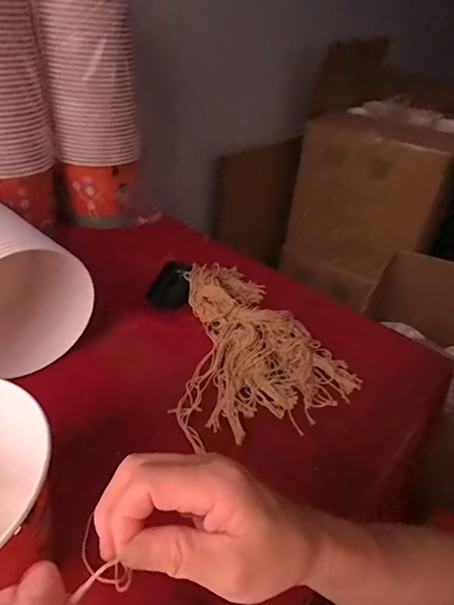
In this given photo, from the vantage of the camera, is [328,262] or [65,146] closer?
[65,146]

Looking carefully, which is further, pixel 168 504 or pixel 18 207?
pixel 18 207

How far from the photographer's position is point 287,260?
832 millimetres

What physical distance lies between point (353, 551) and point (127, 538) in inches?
5.55

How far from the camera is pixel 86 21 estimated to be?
0.613 meters

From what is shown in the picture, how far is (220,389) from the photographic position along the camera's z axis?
1.662 feet

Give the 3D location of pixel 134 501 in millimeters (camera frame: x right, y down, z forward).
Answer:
(-47, 102, 209)

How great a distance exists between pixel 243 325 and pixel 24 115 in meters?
0.480

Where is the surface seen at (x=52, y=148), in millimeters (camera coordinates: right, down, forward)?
(-299, -264, 701)

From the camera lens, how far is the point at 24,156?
26.25 inches

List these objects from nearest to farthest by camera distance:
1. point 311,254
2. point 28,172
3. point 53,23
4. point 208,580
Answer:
point 208,580, point 53,23, point 28,172, point 311,254

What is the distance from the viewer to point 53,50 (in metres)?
0.632

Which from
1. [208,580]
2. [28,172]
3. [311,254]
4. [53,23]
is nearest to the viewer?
[208,580]

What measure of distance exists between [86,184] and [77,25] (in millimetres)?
243

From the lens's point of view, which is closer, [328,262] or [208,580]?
[208,580]

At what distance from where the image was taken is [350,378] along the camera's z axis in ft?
1.753

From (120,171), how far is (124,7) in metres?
0.246

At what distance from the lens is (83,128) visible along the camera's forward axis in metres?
0.699

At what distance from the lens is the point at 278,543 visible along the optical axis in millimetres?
218

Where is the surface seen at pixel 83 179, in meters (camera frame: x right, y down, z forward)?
(-0.261, -0.223, 0.745)

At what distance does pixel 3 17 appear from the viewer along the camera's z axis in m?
0.578

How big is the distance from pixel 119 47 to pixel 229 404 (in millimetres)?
571

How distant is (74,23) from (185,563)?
2.343ft
